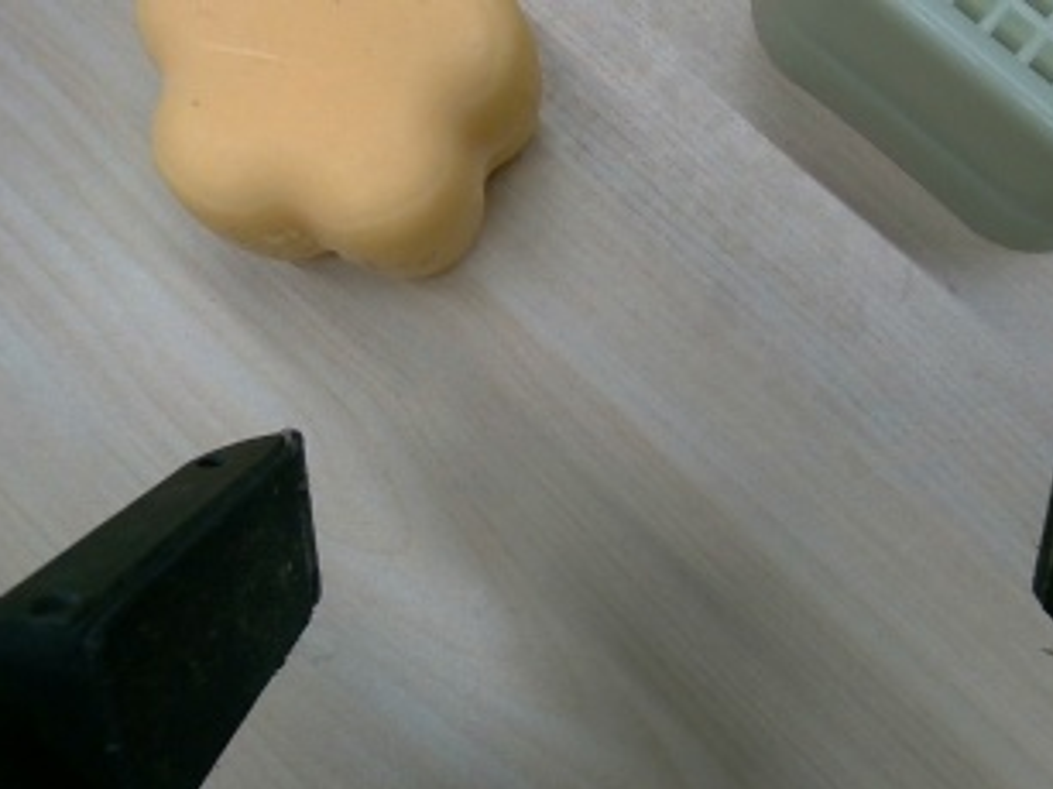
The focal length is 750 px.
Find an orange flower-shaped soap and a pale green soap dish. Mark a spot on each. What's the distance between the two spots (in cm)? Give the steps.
Orange flower-shaped soap: pixel (344, 111), depth ≈ 11.3 cm
Pale green soap dish: pixel (1051, 108), depth ≈ 11.6 cm
Offset across the image ≈ 10.9 cm
Depth offset = 11.6 − 11.3 = 0.3 cm
Distance = √(offset across the image² + depth offset²) = √(10.9² + 0.3²) = 10.9 cm
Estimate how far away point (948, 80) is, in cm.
12.1
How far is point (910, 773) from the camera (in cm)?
13.9
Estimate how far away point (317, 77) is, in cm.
11.3
